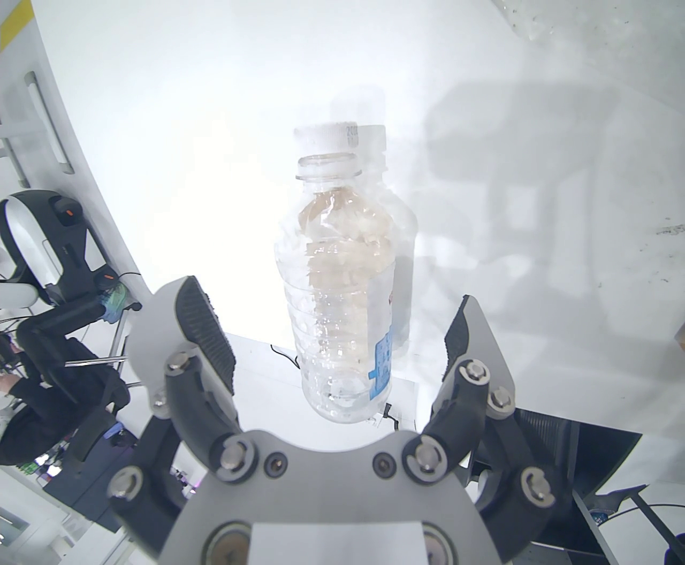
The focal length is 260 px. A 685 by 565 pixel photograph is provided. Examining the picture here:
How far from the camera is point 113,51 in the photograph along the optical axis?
0.528 feet

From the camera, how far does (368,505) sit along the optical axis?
0.174ft

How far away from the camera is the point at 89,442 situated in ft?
4.03

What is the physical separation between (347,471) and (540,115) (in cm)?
15.2

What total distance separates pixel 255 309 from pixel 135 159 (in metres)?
0.17

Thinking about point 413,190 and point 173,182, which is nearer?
point 413,190

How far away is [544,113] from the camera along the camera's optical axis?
0.10 metres

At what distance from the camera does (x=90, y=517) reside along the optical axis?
212.6 centimetres

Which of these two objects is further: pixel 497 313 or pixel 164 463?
pixel 497 313

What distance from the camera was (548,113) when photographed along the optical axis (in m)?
0.10

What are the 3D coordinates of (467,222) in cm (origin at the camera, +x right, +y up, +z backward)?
(7.3, 3.4, -13.8)

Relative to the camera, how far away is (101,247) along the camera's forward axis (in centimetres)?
144.8

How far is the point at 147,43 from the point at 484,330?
257mm

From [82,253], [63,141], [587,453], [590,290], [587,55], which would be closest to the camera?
[587,55]

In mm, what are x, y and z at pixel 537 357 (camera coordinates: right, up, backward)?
(134, -47, -163)

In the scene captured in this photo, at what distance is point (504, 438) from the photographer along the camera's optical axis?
0.235 ft

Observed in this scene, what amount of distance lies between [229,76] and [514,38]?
14.5cm
